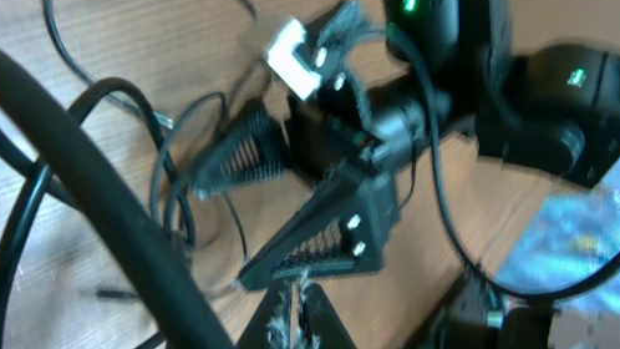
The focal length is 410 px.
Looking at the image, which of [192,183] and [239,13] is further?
[239,13]

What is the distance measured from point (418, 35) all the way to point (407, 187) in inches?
13.06

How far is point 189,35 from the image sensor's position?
1.205ft

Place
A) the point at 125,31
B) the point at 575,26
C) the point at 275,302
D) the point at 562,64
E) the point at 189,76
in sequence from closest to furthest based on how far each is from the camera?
the point at 275,302 → the point at 562,64 → the point at 125,31 → the point at 189,76 → the point at 575,26

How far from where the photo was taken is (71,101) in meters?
0.30

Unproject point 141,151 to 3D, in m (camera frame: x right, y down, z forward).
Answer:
(-0.137, -0.019, 0.325)

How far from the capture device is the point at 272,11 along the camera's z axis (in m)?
0.44

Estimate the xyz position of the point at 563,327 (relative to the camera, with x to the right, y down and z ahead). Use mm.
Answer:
(236, 142, 385)

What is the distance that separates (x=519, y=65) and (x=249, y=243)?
0.26 meters

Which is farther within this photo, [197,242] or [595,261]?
[595,261]

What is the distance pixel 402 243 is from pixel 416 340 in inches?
4.61

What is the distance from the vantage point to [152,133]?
32.5cm

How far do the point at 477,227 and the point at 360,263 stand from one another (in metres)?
0.50

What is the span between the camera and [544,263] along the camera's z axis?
1.02m

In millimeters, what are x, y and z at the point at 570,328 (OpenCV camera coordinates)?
(239, 141, 379)

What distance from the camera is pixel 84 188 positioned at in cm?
5.5

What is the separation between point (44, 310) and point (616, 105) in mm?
366

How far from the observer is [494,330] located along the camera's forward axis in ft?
1.49

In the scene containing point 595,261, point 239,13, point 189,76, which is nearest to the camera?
point 189,76

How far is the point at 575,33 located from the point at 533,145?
0.67 metres

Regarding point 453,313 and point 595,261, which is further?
point 595,261

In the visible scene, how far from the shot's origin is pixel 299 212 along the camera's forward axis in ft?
0.68

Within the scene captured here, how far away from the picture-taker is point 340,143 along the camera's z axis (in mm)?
225
